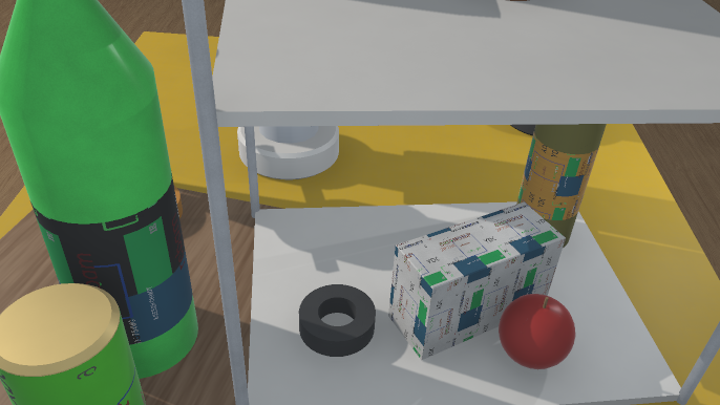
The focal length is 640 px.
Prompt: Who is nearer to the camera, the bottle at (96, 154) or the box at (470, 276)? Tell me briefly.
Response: The bottle.

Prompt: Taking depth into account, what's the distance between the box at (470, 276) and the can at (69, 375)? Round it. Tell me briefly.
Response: It comes to 27 cm.

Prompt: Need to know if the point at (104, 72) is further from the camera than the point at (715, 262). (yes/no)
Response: no

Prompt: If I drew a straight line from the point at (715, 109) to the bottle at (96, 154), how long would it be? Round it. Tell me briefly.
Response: About 34 cm apart.

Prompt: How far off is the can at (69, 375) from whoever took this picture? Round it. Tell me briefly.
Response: 38 cm or so.

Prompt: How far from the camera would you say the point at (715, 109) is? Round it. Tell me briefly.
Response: 33 cm or so.

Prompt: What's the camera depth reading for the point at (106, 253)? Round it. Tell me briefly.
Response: That's 42 cm.

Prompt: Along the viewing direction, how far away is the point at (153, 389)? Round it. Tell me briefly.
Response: Around 49 cm.

